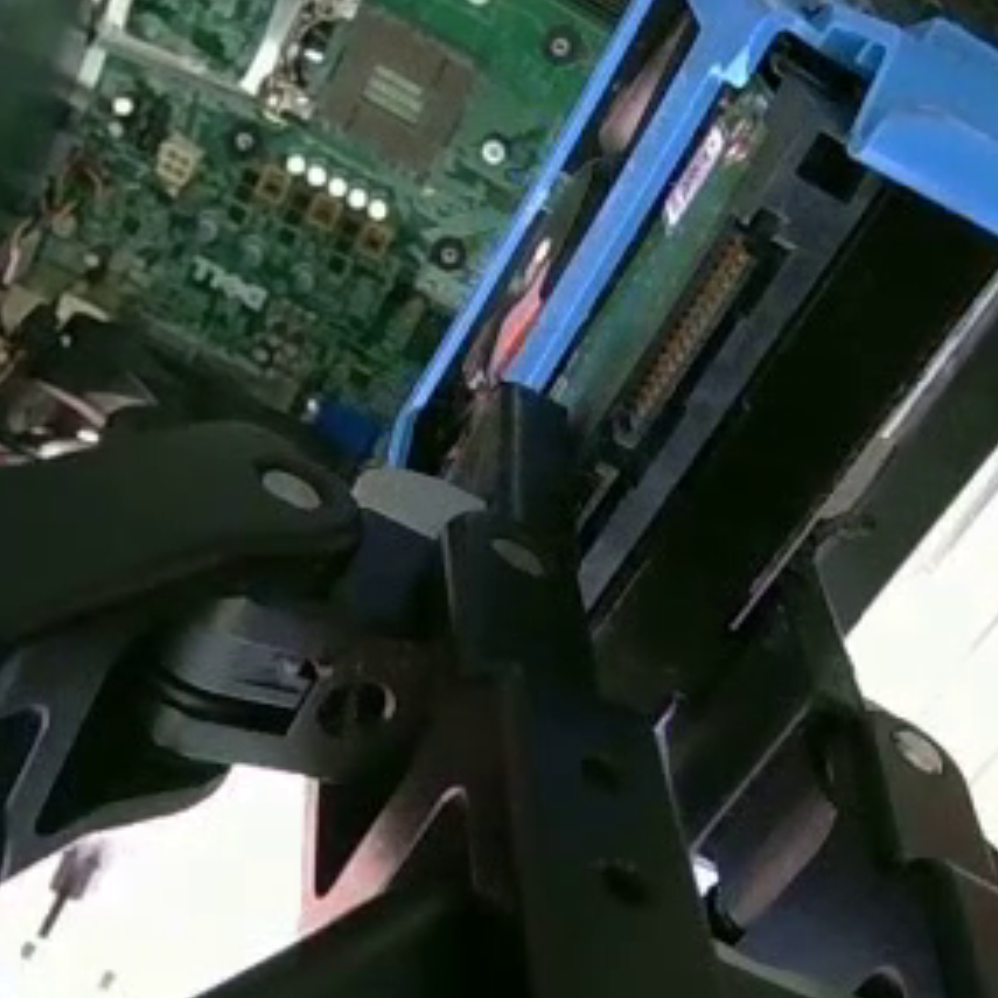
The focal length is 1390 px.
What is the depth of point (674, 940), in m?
0.080
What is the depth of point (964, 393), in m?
0.312
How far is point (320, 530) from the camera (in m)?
0.107
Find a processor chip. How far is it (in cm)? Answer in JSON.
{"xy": [397, 99], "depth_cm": 43.5}
